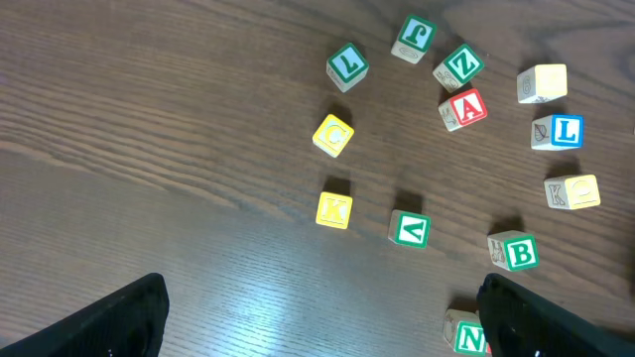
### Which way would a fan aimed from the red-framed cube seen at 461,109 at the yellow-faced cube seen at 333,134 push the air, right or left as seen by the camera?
left

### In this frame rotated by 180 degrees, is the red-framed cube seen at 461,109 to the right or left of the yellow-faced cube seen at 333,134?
left

